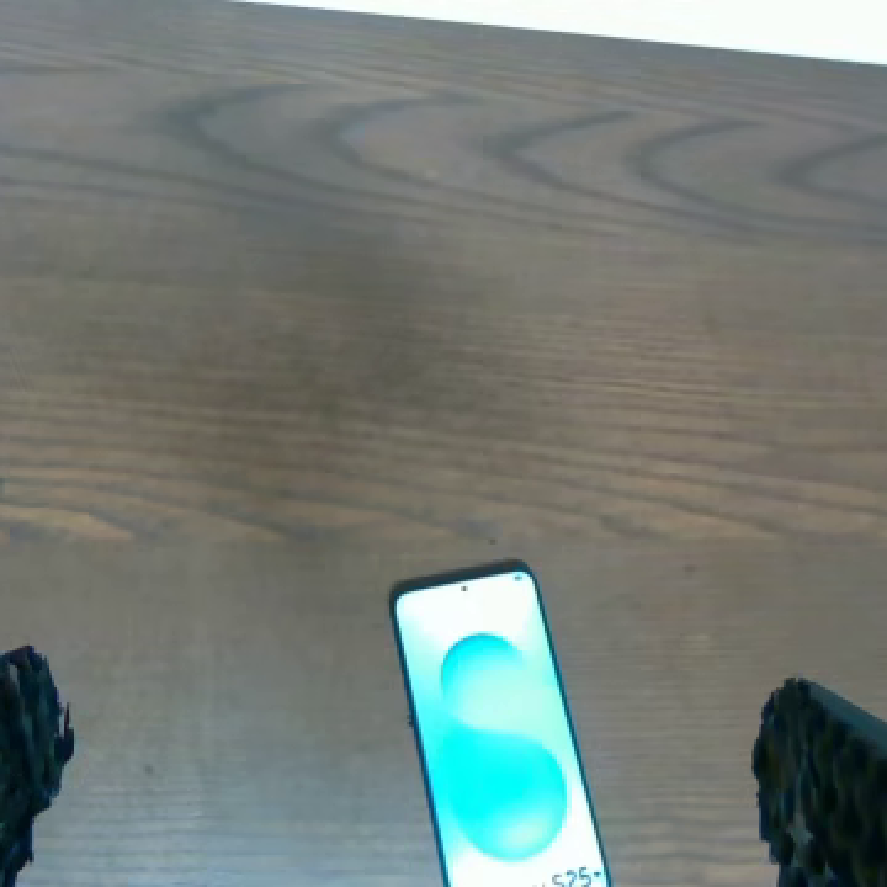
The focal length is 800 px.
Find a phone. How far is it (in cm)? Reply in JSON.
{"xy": [484, 681], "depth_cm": 38.6}
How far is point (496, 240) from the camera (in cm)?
48.1
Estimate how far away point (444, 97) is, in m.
0.510
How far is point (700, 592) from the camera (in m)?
0.426
